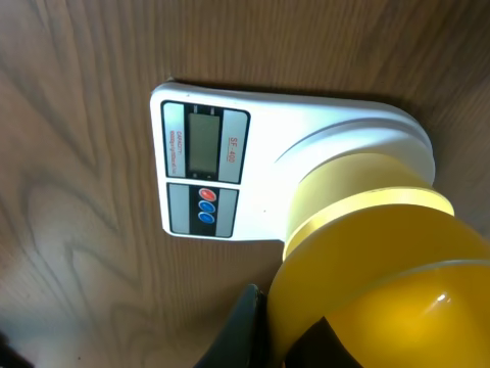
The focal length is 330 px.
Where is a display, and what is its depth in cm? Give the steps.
Position in the image: (202, 123)
Edges: (189, 143), (218, 144)
Size in the image = sqrt((218 - 189)**2 + (144 - 143)**2) = 29 px
Physical size ~ 1.9 cm
Depth = focal length * physical size / size in the image = 330 * 1.9 / 29 = 21.6 cm
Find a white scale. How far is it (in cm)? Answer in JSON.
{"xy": [243, 141], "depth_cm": 22.5}
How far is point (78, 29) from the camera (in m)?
0.177
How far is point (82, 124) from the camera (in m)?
0.220
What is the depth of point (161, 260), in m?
0.355
